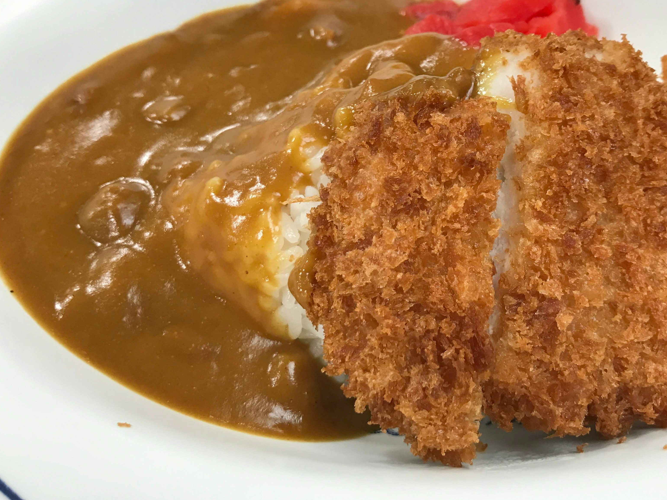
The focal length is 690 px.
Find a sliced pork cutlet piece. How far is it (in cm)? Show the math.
Position in the image: (595, 237)
Edge pixels: (585, 35), (605, 435)
Apparent span = sqrt((605 - 585)**2 + (435 - 35)**2) = 400 px
True span ~ 10.1 cm
Distance = focal length * true span / apparent span = 690 * 10.1 / 400 = 17.4 cm
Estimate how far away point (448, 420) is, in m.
0.166
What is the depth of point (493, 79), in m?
0.206
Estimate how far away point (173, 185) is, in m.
0.221
